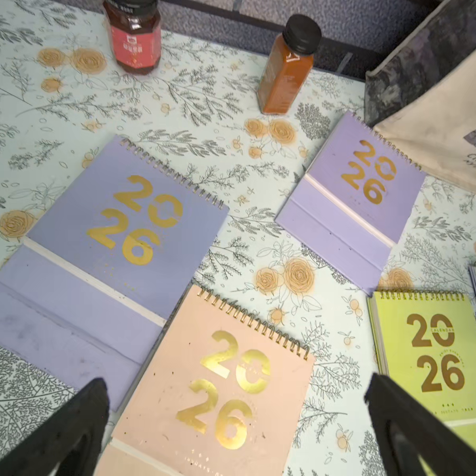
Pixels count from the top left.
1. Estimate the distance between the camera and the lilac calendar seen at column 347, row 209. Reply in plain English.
It's roughly 35.9 cm from the lens.
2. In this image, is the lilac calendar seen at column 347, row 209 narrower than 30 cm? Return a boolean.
True
